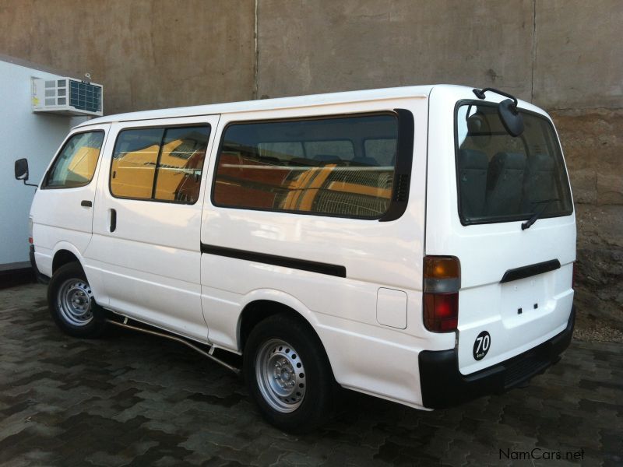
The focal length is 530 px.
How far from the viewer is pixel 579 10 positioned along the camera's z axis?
17.8 ft

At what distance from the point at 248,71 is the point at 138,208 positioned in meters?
3.89

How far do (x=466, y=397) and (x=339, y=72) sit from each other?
4.98 m

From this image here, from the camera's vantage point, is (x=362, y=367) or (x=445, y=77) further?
(x=445, y=77)

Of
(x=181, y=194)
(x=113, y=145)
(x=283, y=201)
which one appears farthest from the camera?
(x=113, y=145)

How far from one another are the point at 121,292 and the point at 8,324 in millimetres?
2026

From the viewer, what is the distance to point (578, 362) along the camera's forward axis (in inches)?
186

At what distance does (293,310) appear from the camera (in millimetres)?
3250

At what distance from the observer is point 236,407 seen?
3.76 meters

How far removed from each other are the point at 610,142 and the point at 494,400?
3111mm

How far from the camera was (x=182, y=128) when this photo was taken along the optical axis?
3.98 meters

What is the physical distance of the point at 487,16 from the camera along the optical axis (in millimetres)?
5863

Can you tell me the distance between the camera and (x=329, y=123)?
3125 mm

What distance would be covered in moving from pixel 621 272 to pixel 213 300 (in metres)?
4.11

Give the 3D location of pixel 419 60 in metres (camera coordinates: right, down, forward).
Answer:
(1.26, -2.02, 6.22)

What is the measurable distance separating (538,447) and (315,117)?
2.41 meters

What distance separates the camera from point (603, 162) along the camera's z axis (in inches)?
214

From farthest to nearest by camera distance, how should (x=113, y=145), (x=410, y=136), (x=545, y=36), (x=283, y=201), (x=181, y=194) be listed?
(x=545, y=36) > (x=113, y=145) > (x=181, y=194) > (x=283, y=201) > (x=410, y=136)

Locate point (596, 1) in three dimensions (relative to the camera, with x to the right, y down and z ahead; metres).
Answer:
(2.87, -2.33, 5.38)

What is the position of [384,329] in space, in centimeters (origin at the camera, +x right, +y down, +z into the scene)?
(37, 49, 273)

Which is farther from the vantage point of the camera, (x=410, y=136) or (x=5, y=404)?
(x=5, y=404)

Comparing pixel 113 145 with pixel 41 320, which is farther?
pixel 41 320

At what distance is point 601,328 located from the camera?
542cm
